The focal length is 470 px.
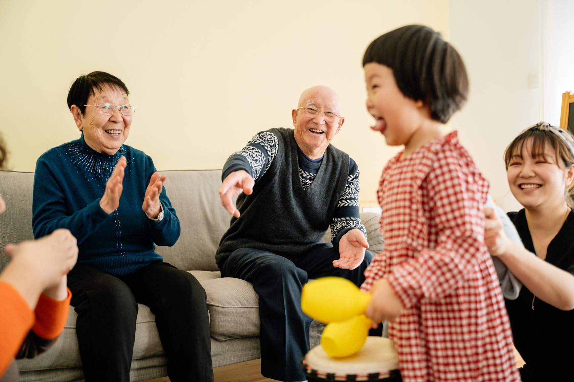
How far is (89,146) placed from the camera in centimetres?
169

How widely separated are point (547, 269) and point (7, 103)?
2.28 meters

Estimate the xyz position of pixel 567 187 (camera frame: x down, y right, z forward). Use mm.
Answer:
(-11, 820, 1370)

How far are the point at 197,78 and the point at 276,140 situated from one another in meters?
1.00

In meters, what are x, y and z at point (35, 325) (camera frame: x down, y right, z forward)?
(0.28, -0.52, 0.97)

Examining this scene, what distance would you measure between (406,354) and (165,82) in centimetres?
211

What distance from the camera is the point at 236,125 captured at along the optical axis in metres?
2.80

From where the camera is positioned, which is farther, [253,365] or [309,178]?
[253,365]

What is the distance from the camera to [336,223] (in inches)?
77.5

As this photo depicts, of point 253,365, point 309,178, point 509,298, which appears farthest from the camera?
point 253,365

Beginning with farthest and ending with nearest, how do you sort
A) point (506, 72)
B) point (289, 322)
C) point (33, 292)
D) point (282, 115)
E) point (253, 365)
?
point (506, 72) > point (282, 115) > point (253, 365) > point (289, 322) > point (33, 292)

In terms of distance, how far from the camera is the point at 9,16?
2.19m

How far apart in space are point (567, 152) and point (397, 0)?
2.62 metres

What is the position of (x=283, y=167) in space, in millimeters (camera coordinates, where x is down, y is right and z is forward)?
(-96, -14, 1908)

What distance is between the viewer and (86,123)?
1.66 metres

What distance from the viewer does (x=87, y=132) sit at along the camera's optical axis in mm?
1667

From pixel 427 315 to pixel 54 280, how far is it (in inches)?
26.1

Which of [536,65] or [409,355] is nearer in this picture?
[409,355]

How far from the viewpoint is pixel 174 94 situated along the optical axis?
2582mm

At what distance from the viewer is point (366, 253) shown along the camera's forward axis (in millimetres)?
1896

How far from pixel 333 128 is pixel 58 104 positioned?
136 centimetres

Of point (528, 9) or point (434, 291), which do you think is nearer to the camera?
point (434, 291)

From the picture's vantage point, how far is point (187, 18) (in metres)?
2.62
